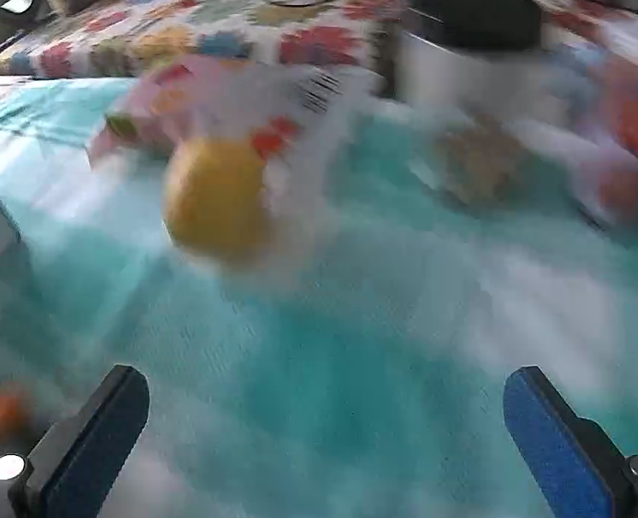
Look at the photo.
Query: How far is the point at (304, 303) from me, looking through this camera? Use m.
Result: About 0.230 metres from the camera.
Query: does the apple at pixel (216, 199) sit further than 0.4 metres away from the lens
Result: Nope.
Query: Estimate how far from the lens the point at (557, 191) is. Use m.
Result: Somewhere near 0.260 metres.
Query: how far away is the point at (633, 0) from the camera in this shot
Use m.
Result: Roughly 0.659 metres.
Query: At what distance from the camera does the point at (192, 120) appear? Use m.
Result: It's 0.291 metres away.
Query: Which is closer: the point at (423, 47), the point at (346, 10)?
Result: It's the point at (423, 47).
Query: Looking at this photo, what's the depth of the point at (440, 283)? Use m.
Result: 0.227 metres or so.
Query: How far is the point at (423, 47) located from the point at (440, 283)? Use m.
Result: It's about 0.122 metres.
